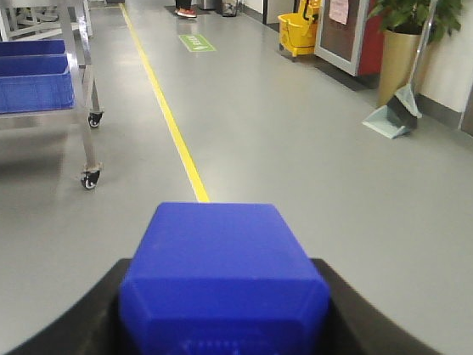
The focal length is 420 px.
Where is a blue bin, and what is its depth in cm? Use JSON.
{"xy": [222, 289], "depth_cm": 9.1}
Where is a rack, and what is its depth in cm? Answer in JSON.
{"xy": [83, 117], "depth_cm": 184.6}
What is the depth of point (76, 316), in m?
0.09
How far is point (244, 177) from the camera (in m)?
2.11
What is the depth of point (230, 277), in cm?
9.3
